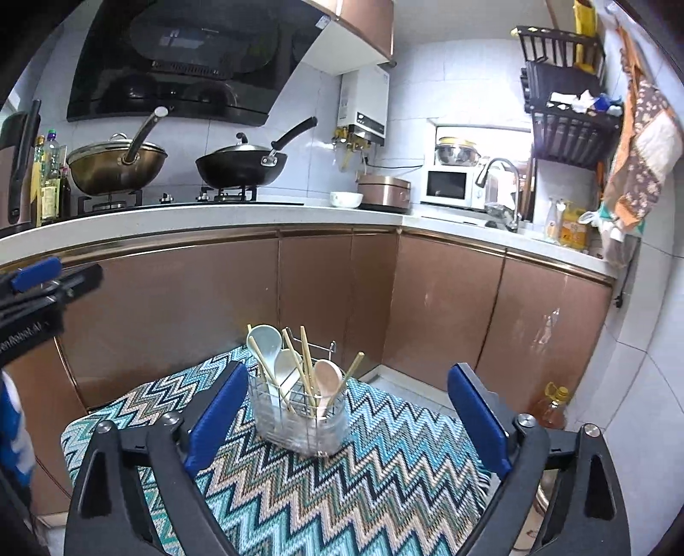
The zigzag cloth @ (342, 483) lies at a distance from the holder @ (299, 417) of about 4.6in.
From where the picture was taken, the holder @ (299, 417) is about 12.4in away.
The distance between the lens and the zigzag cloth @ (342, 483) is 11.6in.
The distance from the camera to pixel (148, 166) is 19.2in.
